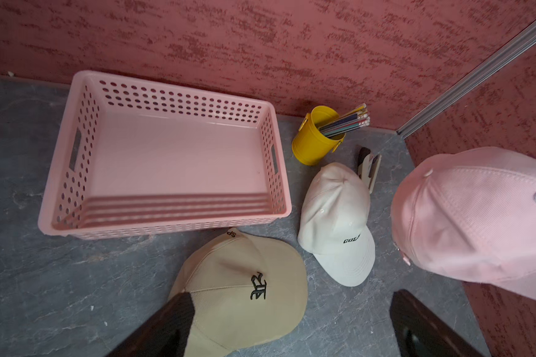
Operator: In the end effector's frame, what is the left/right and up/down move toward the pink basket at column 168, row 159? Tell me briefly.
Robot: Move 247 mm left and 60 mm down.
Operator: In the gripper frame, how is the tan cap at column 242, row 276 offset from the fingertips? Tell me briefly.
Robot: Go 77 mm left, 175 mm down and 162 mm forward.
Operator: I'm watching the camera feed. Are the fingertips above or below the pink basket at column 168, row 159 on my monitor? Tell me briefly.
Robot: In the photo, the fingertips are below the pink basket at column 168, row 159.
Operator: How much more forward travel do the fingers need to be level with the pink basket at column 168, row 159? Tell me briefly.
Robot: 328 mm along the approach axis.
